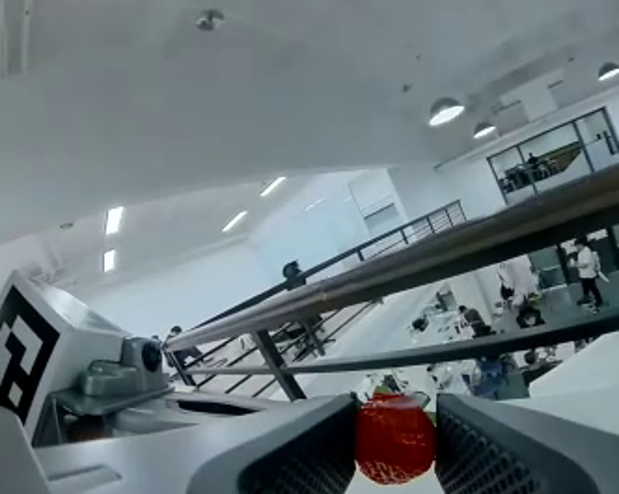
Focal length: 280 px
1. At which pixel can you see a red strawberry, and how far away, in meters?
(396,440), 0.1 m
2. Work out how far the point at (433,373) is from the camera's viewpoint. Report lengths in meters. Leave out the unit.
4.1
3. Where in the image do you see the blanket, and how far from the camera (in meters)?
Blanket not visible.
